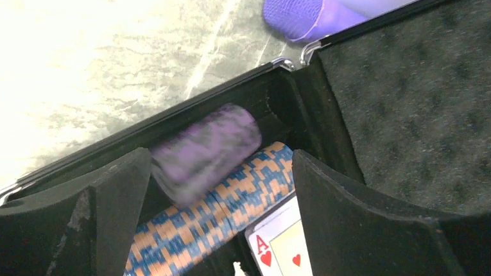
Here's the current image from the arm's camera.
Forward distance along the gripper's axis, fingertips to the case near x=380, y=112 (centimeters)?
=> 5.6 cm
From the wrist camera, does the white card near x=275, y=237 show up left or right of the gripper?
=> right
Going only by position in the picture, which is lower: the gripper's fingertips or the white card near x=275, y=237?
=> the white card near x=275, y=237
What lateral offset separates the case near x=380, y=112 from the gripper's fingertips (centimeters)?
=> 11.7 cm to the right
